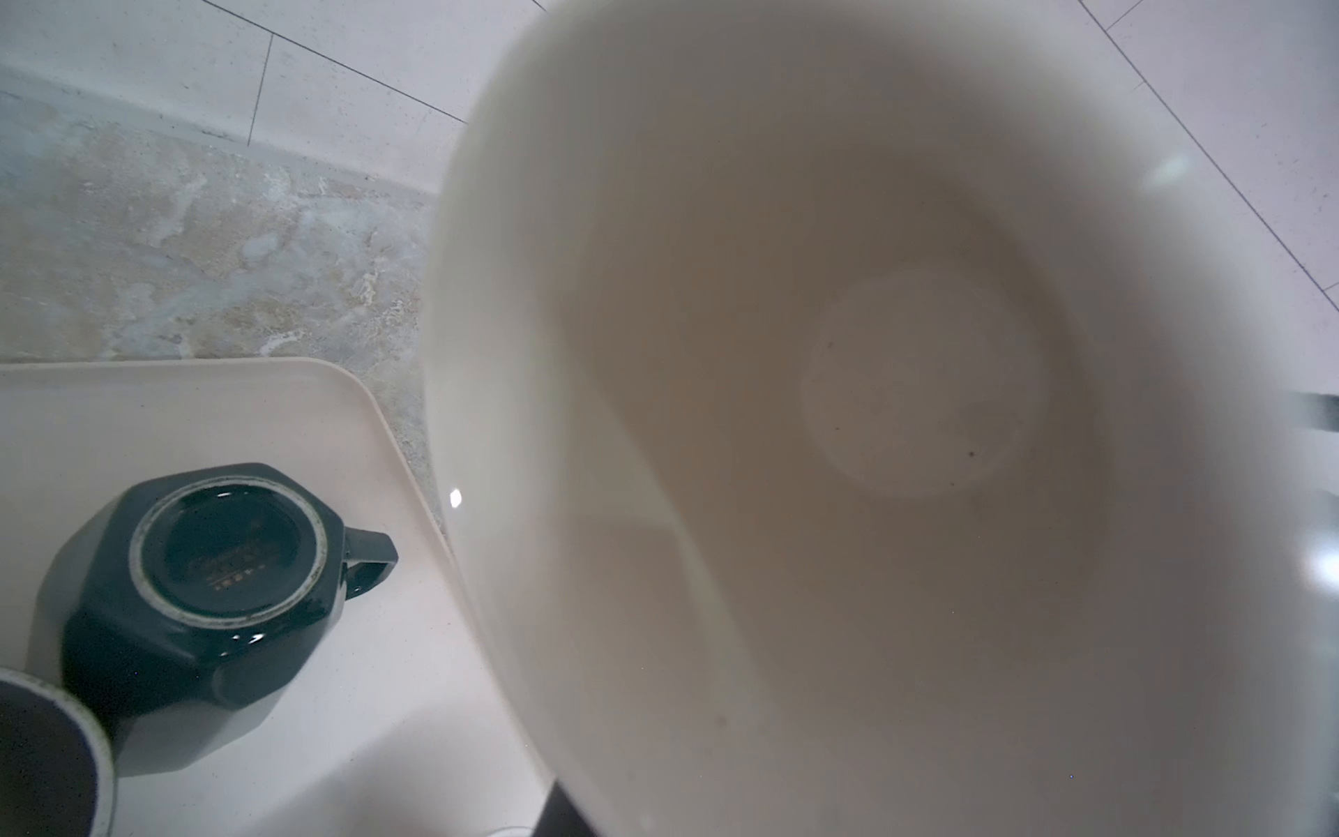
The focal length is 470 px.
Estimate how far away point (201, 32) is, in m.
0.317
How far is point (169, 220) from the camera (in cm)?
29.0
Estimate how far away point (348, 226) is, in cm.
38.8
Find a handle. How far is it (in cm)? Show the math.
Location: (369, 550)
Opposite edges: (370, 531), (370, 589)
Apparent size = 589 − 531 = 58 px
Real size ≈ 2.9 cm
Depth = focal length × real size ÷ apparent size = 470 × 2.9 ÷ 58 = 23.5 cm
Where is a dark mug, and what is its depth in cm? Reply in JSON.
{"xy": [197, 588], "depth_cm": 13.2}
